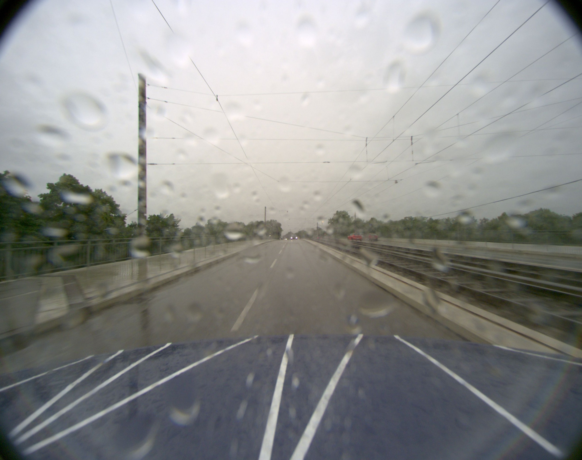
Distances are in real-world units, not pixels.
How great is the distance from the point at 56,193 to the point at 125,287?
38.4 metres

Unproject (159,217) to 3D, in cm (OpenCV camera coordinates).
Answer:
(-2949, -322, 4551)

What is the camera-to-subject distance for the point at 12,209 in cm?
2098

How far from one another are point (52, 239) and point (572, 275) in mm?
47058

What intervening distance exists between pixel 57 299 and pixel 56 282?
253cm

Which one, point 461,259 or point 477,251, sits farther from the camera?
point 477,251

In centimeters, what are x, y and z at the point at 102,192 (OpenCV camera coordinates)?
(-4600, -970, 4970)

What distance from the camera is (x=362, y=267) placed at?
27.7ft

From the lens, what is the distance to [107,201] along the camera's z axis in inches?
1931

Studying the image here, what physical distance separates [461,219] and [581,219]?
26656mm

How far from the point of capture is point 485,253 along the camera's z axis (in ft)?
57.0

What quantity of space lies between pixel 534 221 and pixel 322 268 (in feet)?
308

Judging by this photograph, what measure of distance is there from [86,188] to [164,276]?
124 ft

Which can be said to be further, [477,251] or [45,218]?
[45,218]

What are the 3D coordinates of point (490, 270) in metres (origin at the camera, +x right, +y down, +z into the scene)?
(7.74, 1.48, 7.98)

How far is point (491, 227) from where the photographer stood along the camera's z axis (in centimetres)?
7205

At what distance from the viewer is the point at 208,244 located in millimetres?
21578

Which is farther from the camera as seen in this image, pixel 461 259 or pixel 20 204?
pixel 20 204

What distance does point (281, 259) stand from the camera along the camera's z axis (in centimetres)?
1271

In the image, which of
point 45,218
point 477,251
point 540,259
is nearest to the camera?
point 540,259

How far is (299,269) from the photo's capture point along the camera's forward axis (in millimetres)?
9265

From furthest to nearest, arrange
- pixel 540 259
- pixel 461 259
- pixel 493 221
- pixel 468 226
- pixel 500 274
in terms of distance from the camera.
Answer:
1. pixel 468 226
2. pixel 493 221
3. pixel 540 259
4. pixel 461 259
5. pixel 500 274

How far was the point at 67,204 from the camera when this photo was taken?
29432 mm
